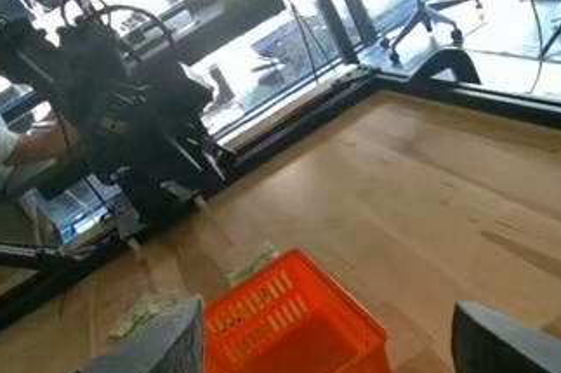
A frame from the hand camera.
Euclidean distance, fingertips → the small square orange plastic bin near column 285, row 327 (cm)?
Roughly 35.9 cm
